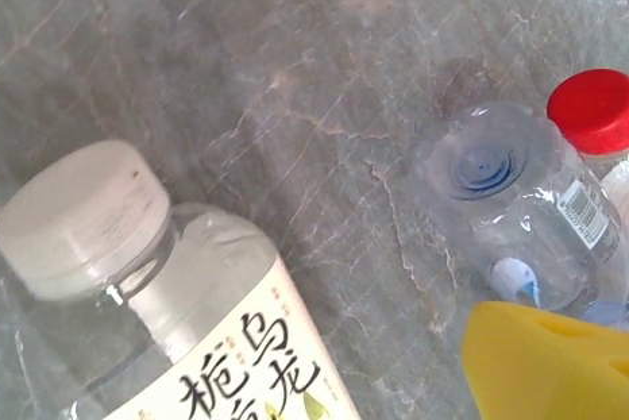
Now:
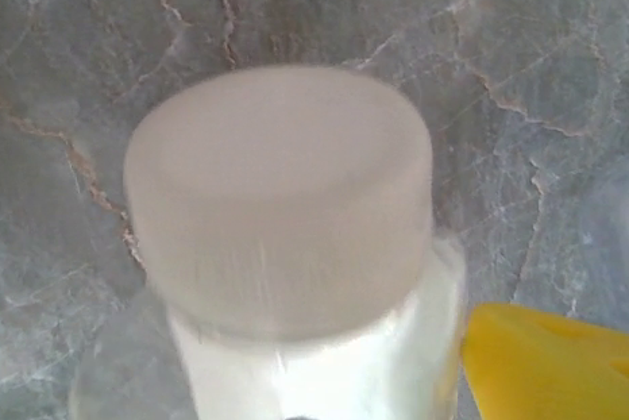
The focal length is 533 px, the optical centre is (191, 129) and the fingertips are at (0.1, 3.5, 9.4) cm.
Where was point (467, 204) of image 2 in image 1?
[339, 202]
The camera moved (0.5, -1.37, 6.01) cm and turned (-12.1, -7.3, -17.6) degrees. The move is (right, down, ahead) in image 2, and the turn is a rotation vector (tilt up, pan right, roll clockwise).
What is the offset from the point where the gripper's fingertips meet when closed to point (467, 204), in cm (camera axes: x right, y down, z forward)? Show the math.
In image 1: (339, 202)
Lens distortion: small
Corrected for the turn = (339, 202) rotated by (12.1, 7.3, 17.6) degrees = (398, 144)
Shift in x = 398 - 467 = -69 px
Pixels from centre = 398 - 191 = 207 px
Depth = (focal length × move right - pixels from centre × move ahead) / shift = (533 × 0.5 - 207 × 6.01) / (-69) = (266.5 - 1244.07) / (-69) = -977.57 / (-69) = 14.2 cm
Right of the camera = (x - centre x) × depth / focal length = (467 - 191) × 14.2 / 533 = 7.4 cm
Down from the camera = (y - centre y) × depth / focal length = (204 - 129) × 14.2 / 533 = 2.0 cm
From the fingertips = (right, down, depth) - fingertips = (7.4, 2.0, 14.2) - (0.1, 3.5, 9.4) = (7.3, -1.5, 4.8) cm
Would closing now pinch that exact spot? no
